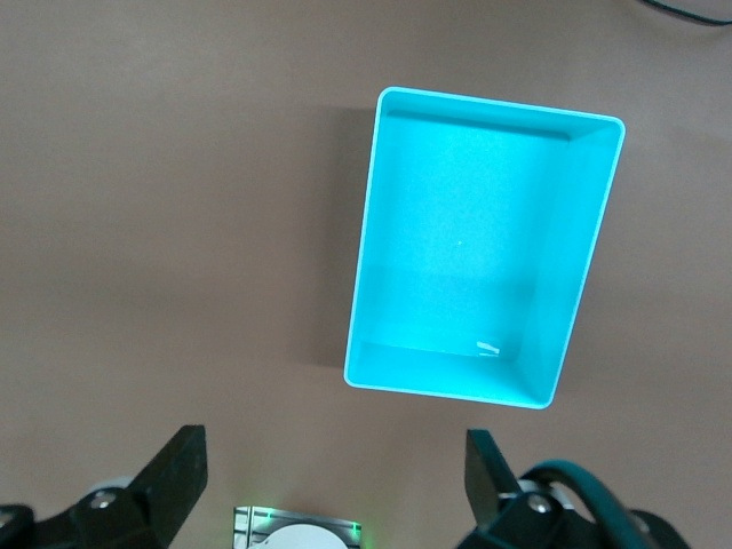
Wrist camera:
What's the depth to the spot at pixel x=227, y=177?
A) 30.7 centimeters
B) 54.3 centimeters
B
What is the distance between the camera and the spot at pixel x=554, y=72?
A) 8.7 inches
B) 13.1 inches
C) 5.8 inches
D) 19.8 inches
D
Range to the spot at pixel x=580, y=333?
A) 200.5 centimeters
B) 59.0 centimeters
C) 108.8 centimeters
B
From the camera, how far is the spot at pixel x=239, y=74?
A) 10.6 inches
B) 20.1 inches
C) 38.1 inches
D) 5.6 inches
B
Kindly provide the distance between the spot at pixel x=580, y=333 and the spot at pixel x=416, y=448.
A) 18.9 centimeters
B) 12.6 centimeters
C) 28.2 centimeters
C
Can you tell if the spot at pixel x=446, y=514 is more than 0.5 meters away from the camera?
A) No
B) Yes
B
